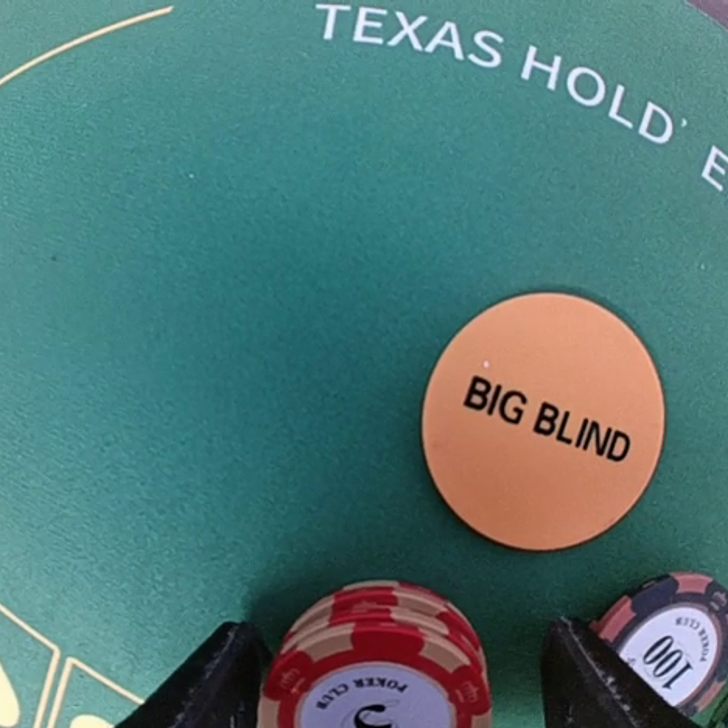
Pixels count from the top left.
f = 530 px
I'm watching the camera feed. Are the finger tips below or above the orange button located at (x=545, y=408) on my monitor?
below
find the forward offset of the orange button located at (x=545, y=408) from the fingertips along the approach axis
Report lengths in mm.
22 millimetres
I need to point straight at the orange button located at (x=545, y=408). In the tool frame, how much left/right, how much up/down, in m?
0.027 metres to the right and 0.042 metres up
